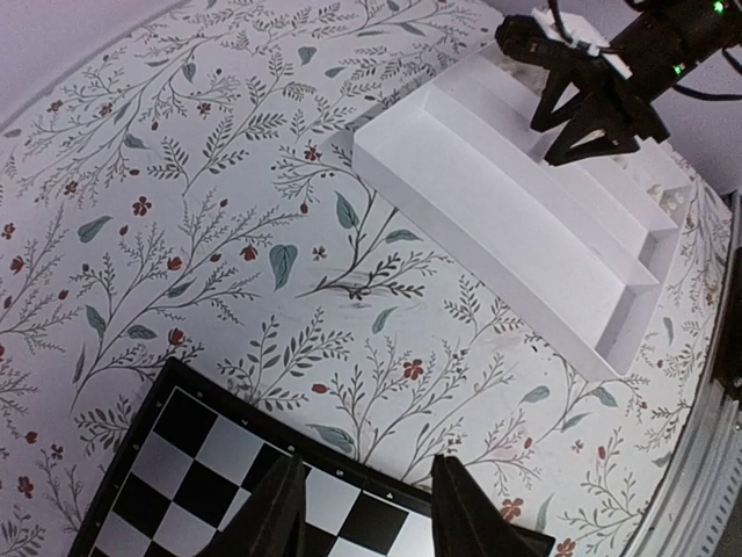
Operator: Tell me how much farther the gripper must advance to line up with the white tray at <573, 243>.
Options: 0.035 m | 0.121 m | 0.065 m | 0.225 m
Robot: 0.225 m
Operator: Lateral offset, tool tip to the white tray at <573, 243>?
Options: right: 0.174 m | left: 0.174 m
Robot: right: 0.174 m
